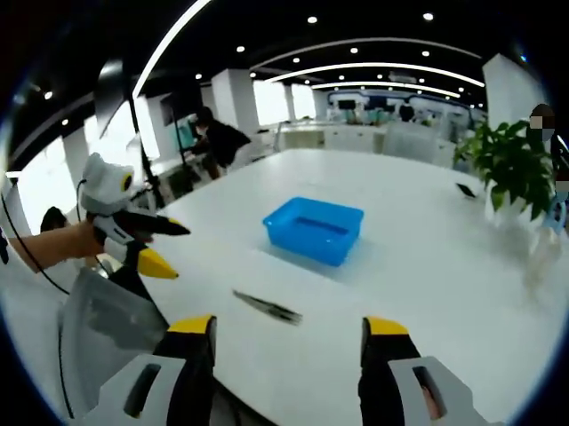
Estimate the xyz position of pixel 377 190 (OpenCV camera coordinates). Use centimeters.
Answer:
(28.8, -11.4, 54.5)

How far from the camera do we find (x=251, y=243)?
40.1cm

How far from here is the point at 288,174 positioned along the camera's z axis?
0.77 meters

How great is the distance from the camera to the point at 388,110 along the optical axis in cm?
391.7

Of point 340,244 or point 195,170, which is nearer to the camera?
point 340,244

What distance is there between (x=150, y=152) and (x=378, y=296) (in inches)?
182.80

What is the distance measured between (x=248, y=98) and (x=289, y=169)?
372.2 centimetres

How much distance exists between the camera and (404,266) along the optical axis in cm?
28.2

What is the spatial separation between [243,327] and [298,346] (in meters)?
0.08

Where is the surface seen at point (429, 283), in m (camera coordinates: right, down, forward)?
(0.239, 0.097, 0.238)

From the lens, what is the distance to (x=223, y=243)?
16.26 inches

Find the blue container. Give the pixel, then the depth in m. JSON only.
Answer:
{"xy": [315, 230], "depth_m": 0.404}

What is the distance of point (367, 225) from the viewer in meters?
0.40

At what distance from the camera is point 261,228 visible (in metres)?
0.45

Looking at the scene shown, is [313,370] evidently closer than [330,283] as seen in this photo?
Yes

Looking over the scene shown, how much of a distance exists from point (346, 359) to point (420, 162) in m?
1.00

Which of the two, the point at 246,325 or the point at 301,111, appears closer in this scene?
the point at 246,325

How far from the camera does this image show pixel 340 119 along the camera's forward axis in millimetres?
4662
